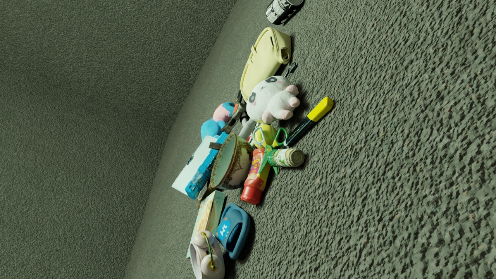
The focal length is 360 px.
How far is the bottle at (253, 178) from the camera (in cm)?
86.4
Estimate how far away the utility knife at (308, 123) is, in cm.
76.5
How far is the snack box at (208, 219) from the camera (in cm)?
110.7
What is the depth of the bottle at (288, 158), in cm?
76.6
